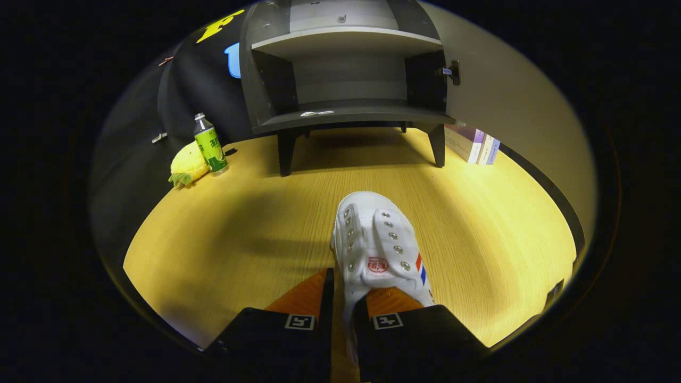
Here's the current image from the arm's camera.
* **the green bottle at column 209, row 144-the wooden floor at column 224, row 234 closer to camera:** The wooden floor.
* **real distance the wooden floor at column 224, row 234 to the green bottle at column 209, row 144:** 276 millimetres.
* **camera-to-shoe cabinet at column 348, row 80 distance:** 398 millimetres.
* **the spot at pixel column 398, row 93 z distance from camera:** 425 millimetres.
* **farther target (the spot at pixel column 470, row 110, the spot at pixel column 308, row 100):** The spot at pixel column 308, row 100.
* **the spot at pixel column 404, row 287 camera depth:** 102 millimetres.
